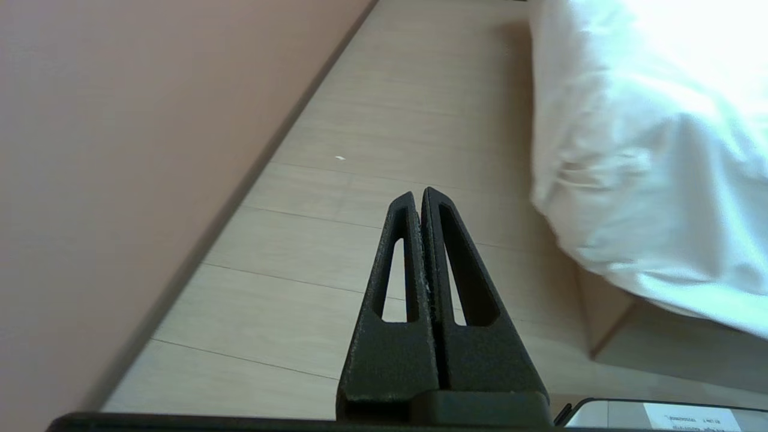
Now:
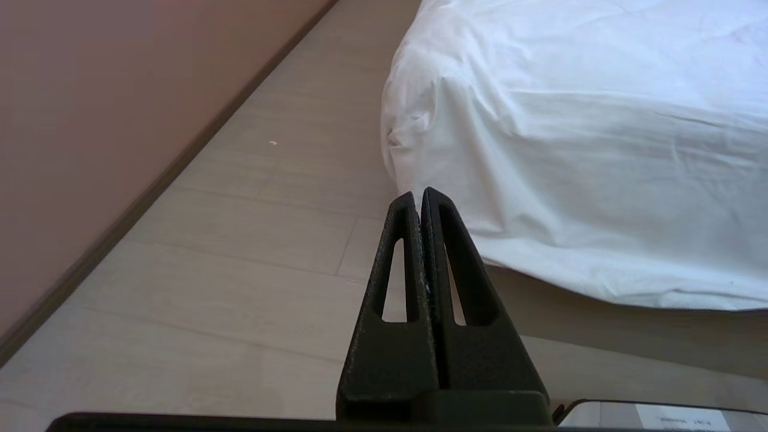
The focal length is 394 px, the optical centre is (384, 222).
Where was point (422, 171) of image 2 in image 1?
[615, 211]
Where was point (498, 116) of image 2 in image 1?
[745, 157]
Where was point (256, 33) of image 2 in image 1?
[312, 39]
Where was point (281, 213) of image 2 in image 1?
[365, 235]
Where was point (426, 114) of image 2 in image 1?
[646, 152]
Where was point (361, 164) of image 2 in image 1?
[438, 180]
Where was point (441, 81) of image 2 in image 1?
[681, 117]
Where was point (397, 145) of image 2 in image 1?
[589, 183]
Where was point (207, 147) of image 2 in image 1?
[273, 161]
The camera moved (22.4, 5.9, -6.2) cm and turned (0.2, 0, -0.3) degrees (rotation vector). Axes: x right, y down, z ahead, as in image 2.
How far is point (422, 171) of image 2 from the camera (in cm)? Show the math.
Match in image 1: (615, 211)
Lens distortion: small
With the camera's turn undone = (615, 211) rotated by (-0.2, 0, 0.3) degrees = (615, 214)
Shift in x = 615 - 422 = 193 px
Pixels from centre = 615 - 384 = 231 px
Depth = (focal length · move right - pixels from centre · move ahead) / shift = (394 · 22.4 - 231 · (-6.2)) / 193 = (8825.6 - (-1432.2)) / 193 = 10257.8 / 193 = 53.1 cm
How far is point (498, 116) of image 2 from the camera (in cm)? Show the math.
Match in image 1: (745, 157)
Lens distortion: small
With the camera's turn undone = (745, 157) rotated by (-0.2, 0, 0.3) degrees = (745, 160)
Shift in x = 745 - 498 = 247 px
Pixels from centre = 745 - 384 = 361 px
Depth = (focal length · move right - pixels from centre · move ahead) / shift = (394 · 22.4 - 361 · (-6.2)) / 247 = (8825.6 - (-2238.2)) / 247 = 11063.8 / 247 = 44.8 cm
